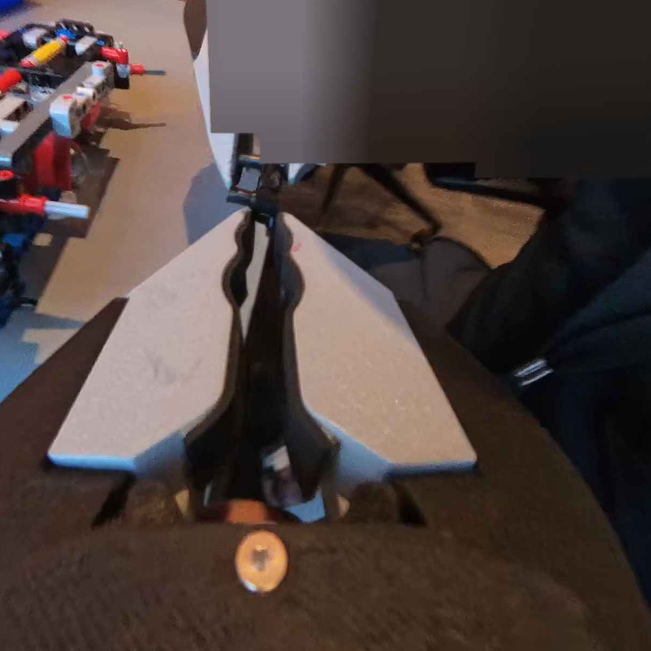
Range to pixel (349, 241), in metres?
0.407 m or so.
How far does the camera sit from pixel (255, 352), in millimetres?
Somewhere near 208 mm.
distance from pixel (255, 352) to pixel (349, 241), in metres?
0.227 m
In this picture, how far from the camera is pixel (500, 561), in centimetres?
That's 6.0 cm.
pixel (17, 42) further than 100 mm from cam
Yes.
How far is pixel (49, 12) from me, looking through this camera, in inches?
I'd say 13.5 in.
